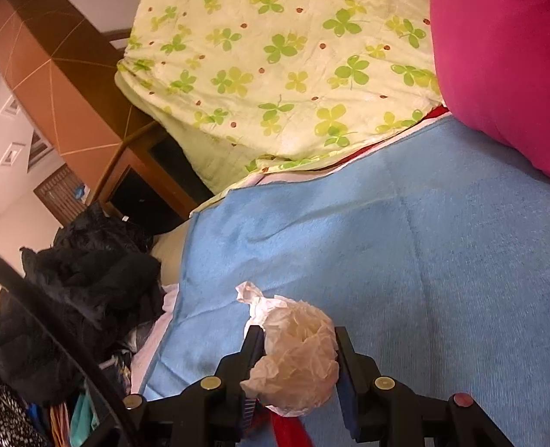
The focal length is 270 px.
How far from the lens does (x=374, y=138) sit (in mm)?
554

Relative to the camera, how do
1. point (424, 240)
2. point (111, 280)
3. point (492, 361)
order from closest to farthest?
point (492, 361) → point (424, 240) → point (111, 280)

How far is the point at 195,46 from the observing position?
72.3cm

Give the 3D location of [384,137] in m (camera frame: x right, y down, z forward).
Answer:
(0.237, -0.200, 0.537)

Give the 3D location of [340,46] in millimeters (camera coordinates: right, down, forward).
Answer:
(167, -505, 609)

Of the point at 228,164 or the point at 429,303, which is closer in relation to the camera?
the point at 429,303

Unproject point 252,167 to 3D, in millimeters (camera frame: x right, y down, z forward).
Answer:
(-77, -190, 894)

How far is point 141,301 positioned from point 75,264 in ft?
0.782

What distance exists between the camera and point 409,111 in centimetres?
53.2

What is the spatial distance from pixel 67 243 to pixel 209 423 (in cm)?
106.7

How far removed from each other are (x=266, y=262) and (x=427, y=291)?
0.286m

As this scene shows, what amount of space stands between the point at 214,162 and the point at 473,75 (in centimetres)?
87.6

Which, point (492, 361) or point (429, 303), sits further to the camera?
point (429, 303)

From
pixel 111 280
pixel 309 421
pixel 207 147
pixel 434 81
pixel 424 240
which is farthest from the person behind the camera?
pixel 207 147

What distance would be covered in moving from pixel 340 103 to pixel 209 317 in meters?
0.579

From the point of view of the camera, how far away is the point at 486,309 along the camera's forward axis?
0.146 meters

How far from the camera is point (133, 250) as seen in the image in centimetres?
76.1

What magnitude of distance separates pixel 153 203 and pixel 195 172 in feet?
0.667

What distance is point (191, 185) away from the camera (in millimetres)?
990

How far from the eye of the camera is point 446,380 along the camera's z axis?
13.1 cm

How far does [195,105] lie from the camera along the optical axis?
786mm

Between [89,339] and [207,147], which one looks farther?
[207,147]

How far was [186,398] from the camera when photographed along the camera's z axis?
0.211ft
